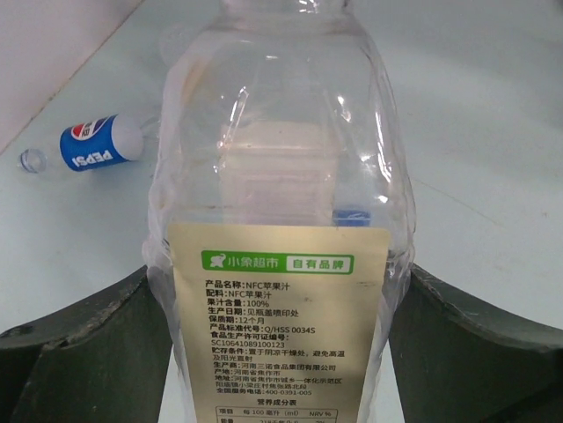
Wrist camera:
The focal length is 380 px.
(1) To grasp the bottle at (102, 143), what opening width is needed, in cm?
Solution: 5.4
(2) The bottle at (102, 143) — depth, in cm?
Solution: 43.4
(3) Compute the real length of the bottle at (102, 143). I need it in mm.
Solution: 184
